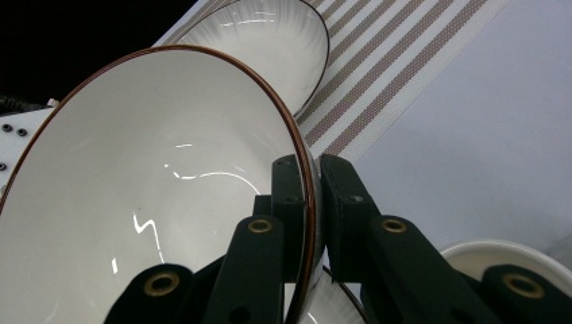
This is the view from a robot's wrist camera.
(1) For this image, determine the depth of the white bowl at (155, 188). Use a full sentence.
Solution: From the lens, the white bowl at (155, 188) is about 182 millimeters away.
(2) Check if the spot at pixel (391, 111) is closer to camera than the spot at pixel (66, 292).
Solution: No.
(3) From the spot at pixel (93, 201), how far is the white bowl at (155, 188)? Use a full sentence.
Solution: The segment joining the spot at pixel (93, 201) and the white bowl at (155, 188) has a length of 35 millimeters.
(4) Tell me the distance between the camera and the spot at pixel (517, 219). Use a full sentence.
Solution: From the lens, the spot at pixel (517, 219) is about 174 millimeters away.
